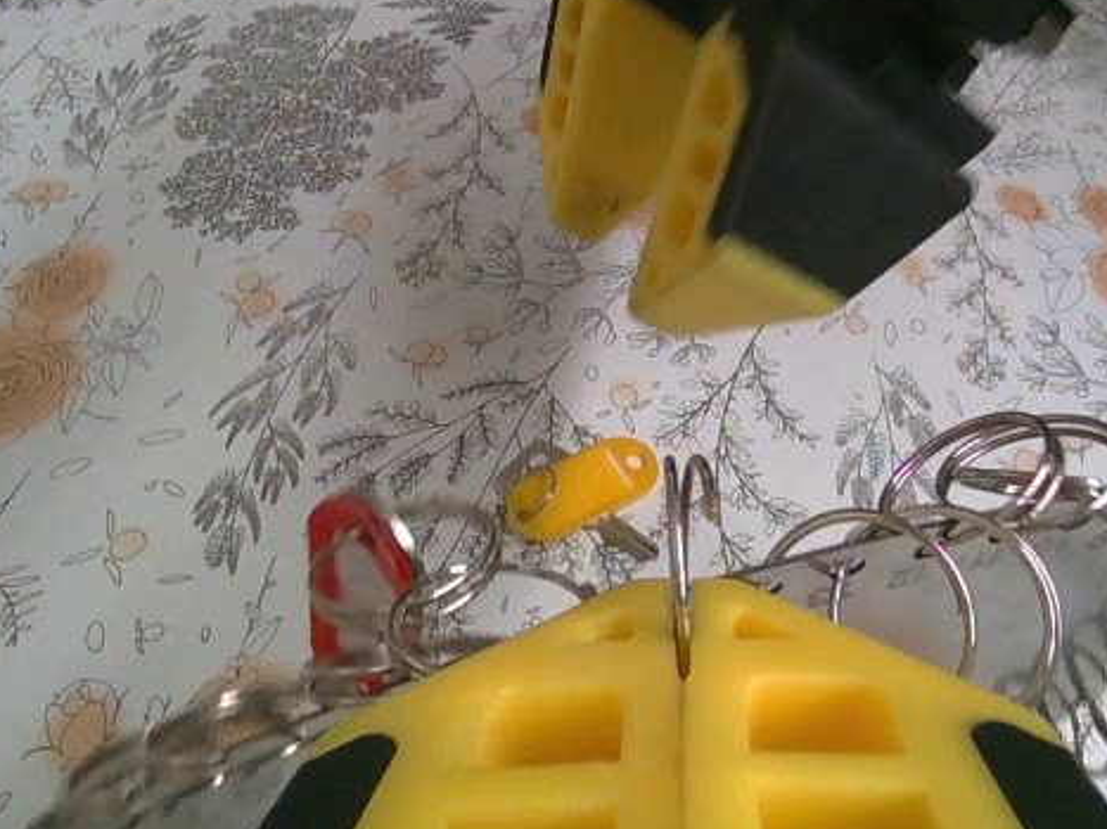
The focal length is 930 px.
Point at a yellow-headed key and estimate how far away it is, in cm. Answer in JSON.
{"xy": [558, 493], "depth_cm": 26.5}
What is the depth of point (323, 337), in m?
0.309
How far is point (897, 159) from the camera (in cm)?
16.8
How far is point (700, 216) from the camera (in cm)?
17.2
